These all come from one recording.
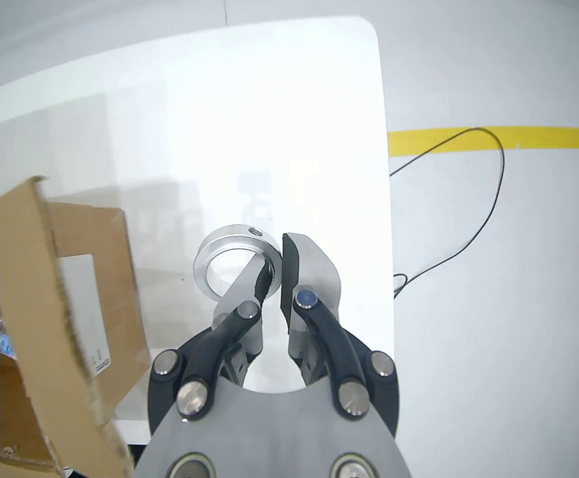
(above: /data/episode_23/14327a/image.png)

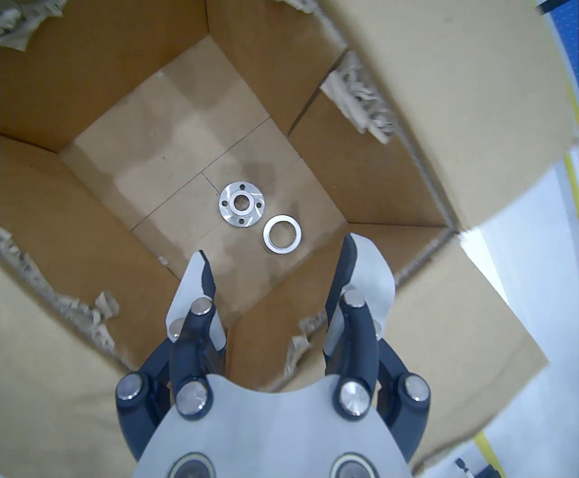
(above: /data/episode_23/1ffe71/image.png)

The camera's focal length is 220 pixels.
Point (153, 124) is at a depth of 24.8 cm.
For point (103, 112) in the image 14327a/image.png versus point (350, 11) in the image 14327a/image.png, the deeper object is point (350, 11) in the image 14327a/image.png.
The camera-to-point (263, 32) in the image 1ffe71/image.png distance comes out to 16.5 cm.
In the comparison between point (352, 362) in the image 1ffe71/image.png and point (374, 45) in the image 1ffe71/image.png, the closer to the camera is point (352, 362) in the image 1ffe71/image.png.
